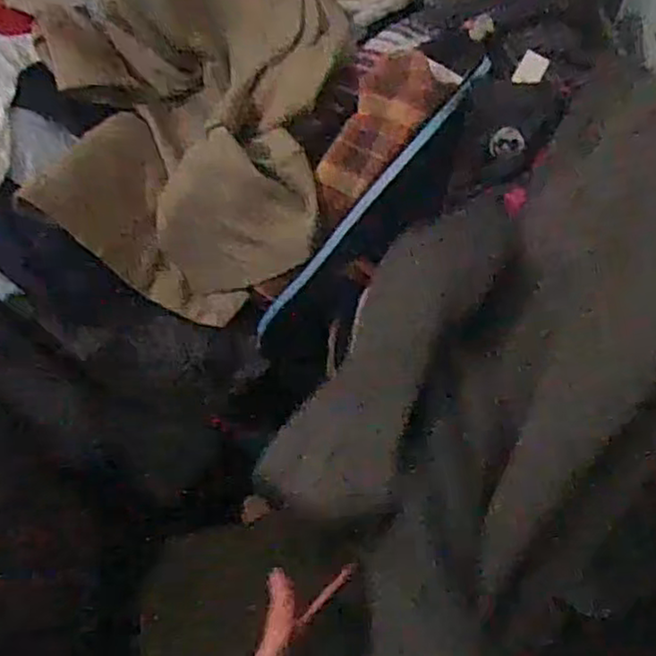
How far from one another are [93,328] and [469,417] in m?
0.60

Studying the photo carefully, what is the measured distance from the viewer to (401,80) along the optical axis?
2.826ft

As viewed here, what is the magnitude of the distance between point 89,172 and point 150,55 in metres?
0.25

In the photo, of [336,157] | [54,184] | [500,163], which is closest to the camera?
[500,163]

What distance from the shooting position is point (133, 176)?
3.440 ft

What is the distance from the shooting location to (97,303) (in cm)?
103.2

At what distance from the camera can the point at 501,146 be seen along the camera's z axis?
0.80 m

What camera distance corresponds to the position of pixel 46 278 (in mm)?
985

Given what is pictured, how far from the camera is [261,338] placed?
3.308 ft

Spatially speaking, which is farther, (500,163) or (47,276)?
(47,276)

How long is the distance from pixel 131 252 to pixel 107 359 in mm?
163

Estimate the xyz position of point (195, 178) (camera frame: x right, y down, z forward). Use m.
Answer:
(-0.163, -0.185, 0.865)

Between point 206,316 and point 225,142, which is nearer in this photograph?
point 225,142

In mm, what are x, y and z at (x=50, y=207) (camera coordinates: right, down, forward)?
(-380, -166, 974)

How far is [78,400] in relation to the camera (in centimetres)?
102.7

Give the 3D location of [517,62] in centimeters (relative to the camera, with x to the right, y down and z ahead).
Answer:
(25.3, -35.4, 90.8)

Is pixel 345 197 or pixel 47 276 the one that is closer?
pixel 345 197

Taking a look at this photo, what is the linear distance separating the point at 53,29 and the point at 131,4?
0.12 metres

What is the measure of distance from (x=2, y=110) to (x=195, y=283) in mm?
343

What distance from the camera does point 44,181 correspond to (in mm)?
966

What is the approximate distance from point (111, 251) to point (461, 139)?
53.3 centimetres

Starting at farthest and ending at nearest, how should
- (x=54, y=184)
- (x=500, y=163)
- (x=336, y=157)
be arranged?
(x=54, y=184), (x=336, y=157), (x=500, y=163)

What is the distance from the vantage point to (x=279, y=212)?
88.8 cm
